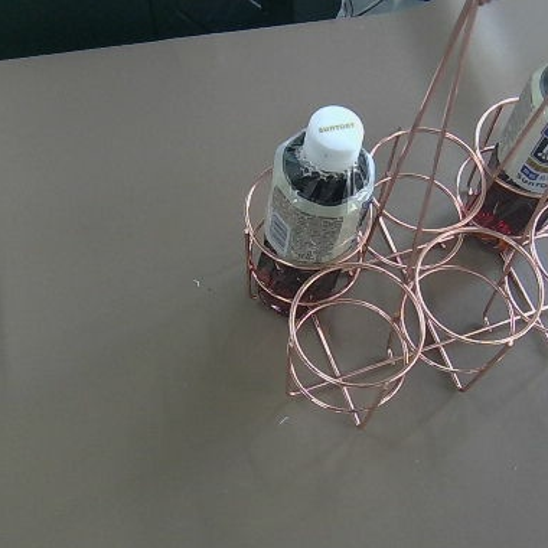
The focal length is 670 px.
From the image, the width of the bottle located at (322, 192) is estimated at 5.8 cm.
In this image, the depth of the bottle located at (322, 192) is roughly 37.5 cm.
